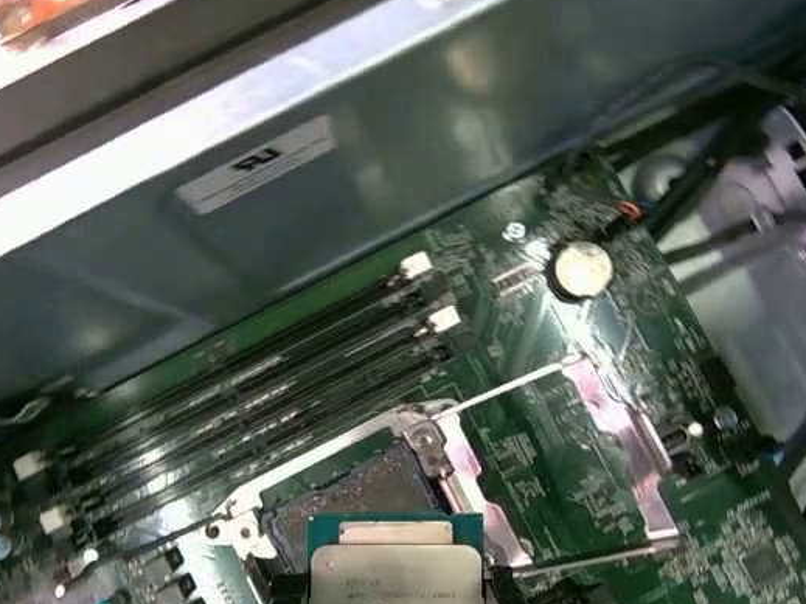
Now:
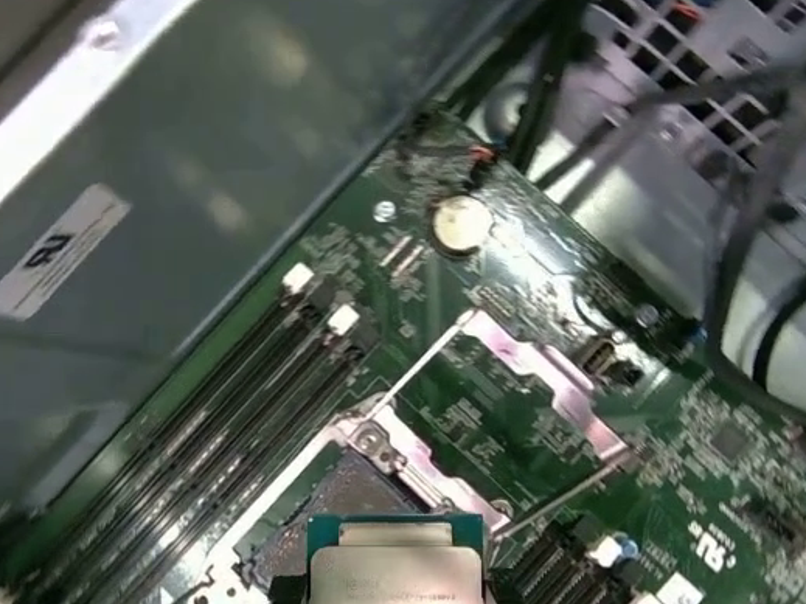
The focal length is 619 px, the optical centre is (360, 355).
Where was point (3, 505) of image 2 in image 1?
[66, 376]
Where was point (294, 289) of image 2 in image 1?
[409, 274]
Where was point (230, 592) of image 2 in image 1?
[244, 532]
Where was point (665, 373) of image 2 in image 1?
[723, 479]
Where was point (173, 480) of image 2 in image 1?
[227, 410]
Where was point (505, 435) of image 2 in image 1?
[551, 482]
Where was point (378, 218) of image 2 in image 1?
[505, 235]
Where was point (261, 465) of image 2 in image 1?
[314, 426]
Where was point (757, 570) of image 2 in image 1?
out of view
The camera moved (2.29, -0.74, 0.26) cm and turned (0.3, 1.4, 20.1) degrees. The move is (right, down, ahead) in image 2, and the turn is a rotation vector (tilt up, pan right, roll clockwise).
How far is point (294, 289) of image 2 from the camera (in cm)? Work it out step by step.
In image 1: (409, 274)
Lens distortion: small
Without the rotation = (409, 274) rotated by (-0.3, -1.4, -20.1) degrees = (364, 268)
Parallax in x = 364 − 294 = 70 px
Pixels from centre = 364 − 360 = 4 px
Depth = (focal length × move right − pixels from centre × move ahead) / parallax = (619 × 2.29 − 4 × 0.26) / 70 = (1417.51 − 1.04) / 70 = 1416.47 / 70 = 20.2 cm
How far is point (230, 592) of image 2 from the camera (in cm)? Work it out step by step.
In image 1: (244, 532)
Lens distortion: small
Without the rotation = (244, 532) rotated by (-0.3, -1.4, -20.1) degrees = (297, 568)
Parallax in x = 297 − 230 = 67 px
Pixels from centre = 297 − 360 = -63 px
Depth = (focal length × move right − pixels from centre × move ahead) / parallax = (619 × 2.29 − (-63) × 0.26) / 67 = (1417.51 − (-16.38)) / 67 = 1433.89 / 67 = 21.4 cm
